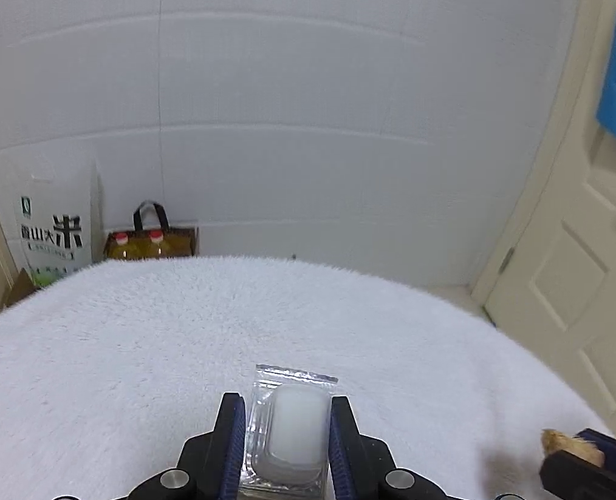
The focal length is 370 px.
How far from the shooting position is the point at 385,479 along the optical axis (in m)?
0.070

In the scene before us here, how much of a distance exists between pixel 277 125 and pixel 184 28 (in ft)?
0.785

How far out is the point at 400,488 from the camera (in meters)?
0.066

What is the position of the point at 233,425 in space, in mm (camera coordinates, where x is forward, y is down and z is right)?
(94, 47, -20)

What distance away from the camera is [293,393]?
0.118m

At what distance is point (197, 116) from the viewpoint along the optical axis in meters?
0.615

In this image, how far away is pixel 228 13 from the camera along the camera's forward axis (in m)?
0.523

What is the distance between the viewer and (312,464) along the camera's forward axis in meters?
0.100

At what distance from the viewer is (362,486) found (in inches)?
2.81

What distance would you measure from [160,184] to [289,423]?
66.1 cm

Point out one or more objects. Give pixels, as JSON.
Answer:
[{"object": "rice bag", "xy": [51, 227]}, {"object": "white fluffy cloth", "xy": [100, 374]}, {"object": "tote bag", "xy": [152, 239]}, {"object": "brown scrap", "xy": [563, 442]}]

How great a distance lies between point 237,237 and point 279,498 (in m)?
0.652

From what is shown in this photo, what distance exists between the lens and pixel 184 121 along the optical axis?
0.621 meters

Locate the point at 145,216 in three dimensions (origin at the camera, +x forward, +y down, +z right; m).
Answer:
(0.707, -0.074, -0.321)
